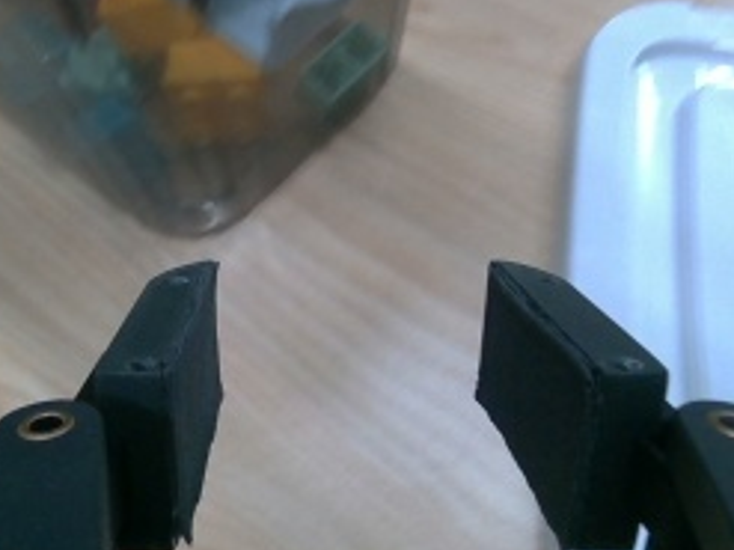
Seen from the camera, the container located at 176,81 lies at a depth of 14.6 centimetres.
The estimated depth of pixel 337,182 from the camera is 23.3 centimetres.
Along the optical axis, pixel 277,280 is offset behind pixel 170,31 by 8.7 centimetres.
Measured from the camera, the closer of pixel 126,182 and pixel 233,194 is pixel 126,182.
Between pixel 696,266 and pixel 257,536, the one that comes first in depth is pixel 257,536.
The segment joining pixel 126,182 and the container located at 176,81 has a length of 4.6 centimetres.
As the crow flies, pixel 337,182 to pixel 257,536 is 12.1 centimetres.
